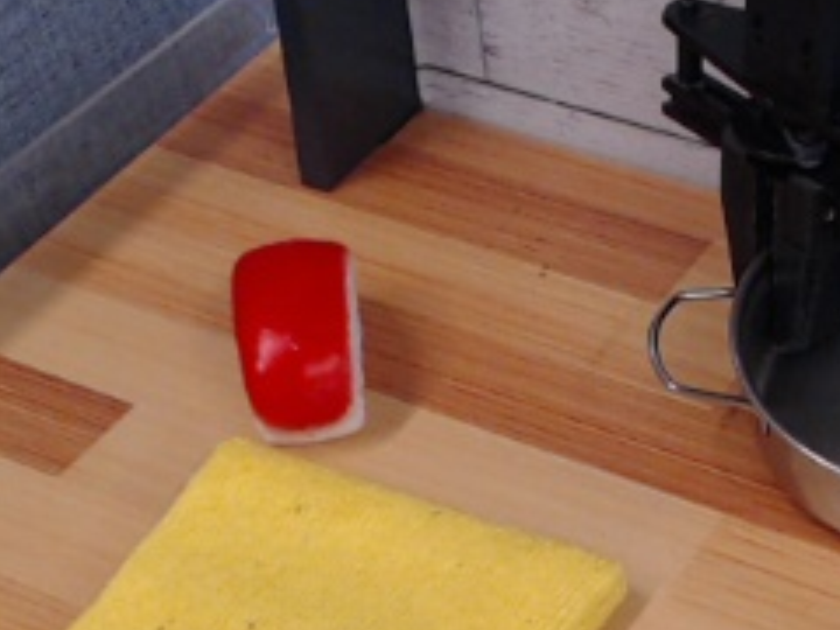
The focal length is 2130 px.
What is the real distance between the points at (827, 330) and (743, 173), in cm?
4.5
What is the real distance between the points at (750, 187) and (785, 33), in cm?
4.2
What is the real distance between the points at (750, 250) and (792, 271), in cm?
1.7
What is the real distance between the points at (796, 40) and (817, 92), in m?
0.012
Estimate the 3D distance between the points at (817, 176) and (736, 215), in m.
0.031
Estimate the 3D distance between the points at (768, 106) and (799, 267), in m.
0.038
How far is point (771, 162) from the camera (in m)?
0.493
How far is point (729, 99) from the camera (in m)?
0.507
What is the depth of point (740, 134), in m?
0.489
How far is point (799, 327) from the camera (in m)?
0.501
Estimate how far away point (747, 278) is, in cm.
51.0
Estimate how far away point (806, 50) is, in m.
0.459
